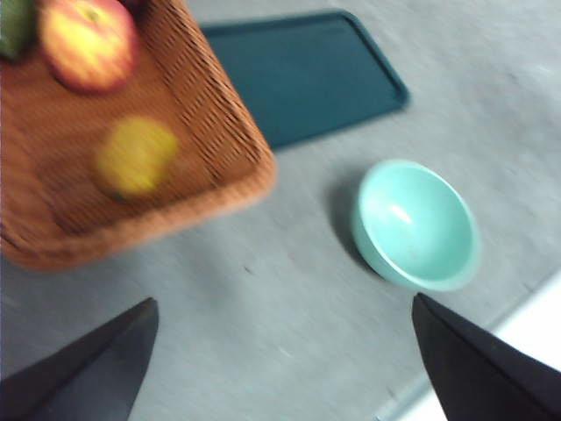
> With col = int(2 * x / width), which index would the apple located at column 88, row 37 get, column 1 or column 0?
column 0
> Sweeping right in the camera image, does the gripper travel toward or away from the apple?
away from
